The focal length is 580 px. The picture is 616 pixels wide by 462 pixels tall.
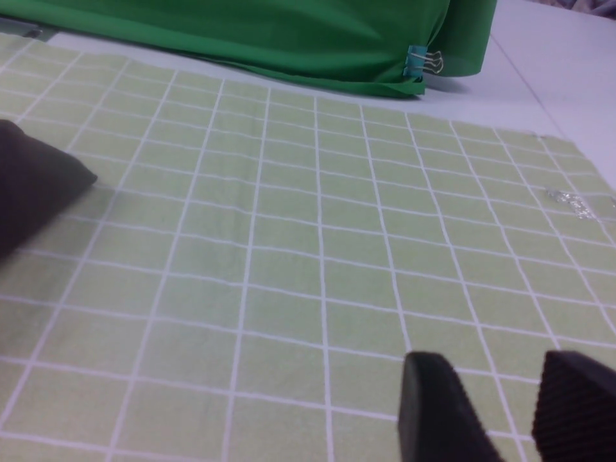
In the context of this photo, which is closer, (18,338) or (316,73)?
(18,338)

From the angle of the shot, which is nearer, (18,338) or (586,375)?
(586,375)

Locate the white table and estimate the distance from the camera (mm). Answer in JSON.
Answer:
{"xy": [601, 83], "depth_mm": 836}

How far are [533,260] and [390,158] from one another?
0.16m

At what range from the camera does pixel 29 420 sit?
0.25 metres

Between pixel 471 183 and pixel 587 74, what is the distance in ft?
1.55

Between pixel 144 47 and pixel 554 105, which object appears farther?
pixel 554 105

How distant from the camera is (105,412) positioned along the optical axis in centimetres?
25.9

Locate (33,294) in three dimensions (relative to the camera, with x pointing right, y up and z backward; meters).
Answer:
(-0.147, -0.034, -0.307)

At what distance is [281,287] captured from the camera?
1.155 ft

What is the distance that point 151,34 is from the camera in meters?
0.62

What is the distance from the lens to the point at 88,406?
0.26 metres

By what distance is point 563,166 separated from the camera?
577 mm

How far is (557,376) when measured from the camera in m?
0.10

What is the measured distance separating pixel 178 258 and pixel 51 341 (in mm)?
93

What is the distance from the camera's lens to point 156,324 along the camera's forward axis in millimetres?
308

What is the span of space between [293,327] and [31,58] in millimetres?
413

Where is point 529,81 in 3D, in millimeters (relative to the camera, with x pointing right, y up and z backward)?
(291, 198, -788)
